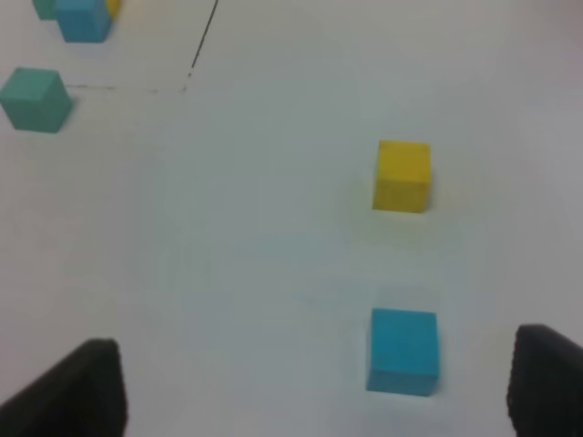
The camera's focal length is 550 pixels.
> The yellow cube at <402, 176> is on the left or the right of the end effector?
Right.
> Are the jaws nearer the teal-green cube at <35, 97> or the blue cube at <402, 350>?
The blue cube.
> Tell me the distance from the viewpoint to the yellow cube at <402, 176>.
Approximately 40.8 centimeters.
